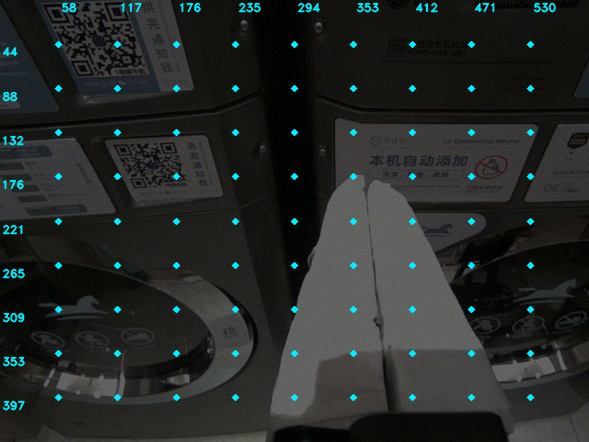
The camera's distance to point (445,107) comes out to 39.4 cm.
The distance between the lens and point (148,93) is 40.0 cm.
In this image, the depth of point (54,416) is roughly 106.3 cm.
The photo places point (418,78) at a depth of 37.4 cm.
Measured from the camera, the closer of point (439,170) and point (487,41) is point (487,41).
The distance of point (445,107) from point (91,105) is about 31.7 cm.
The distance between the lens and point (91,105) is 40.5 cm.
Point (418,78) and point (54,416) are 112.0 cm apart.
